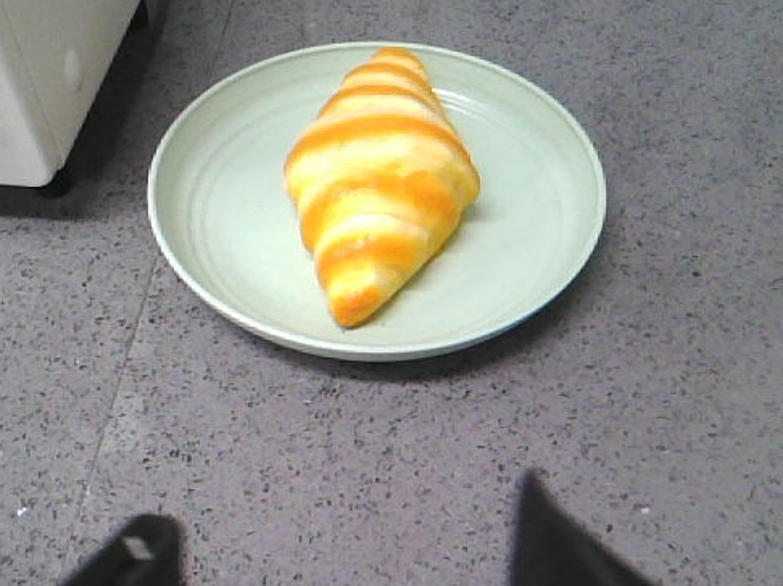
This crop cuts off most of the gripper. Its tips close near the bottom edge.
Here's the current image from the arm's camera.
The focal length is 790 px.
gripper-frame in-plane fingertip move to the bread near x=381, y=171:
1.7 centimeters right, 2.6 centimeters up
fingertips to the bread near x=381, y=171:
23.0 centimeters
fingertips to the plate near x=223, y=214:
27.0 centimeters
